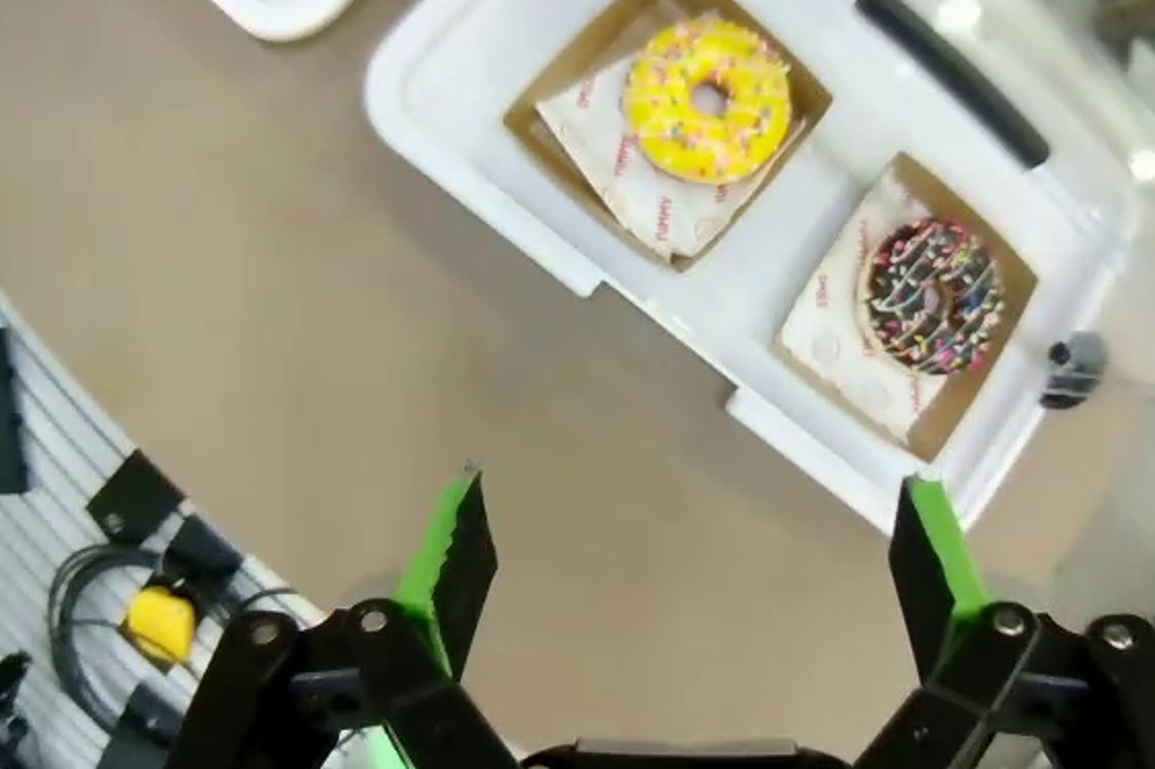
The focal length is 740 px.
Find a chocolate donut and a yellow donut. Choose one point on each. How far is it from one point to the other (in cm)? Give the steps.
Chocolate donut: at (932, 284), depth ≈ 41.9 cm
Yellow donut: at (703, 147), depth ≈ 39.5 cm
Difference in the image plane ≈ 15.5 cm
Depth difference = 41.9 - 39.5 = 2.4 cm
Straight-line distance = √(difference in the image plane² + depth difference²) = √(15.5² + 2.4²) = 15.7 cm
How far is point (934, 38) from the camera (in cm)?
24.8
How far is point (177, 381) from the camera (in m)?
0.386
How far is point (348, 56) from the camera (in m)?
0.402
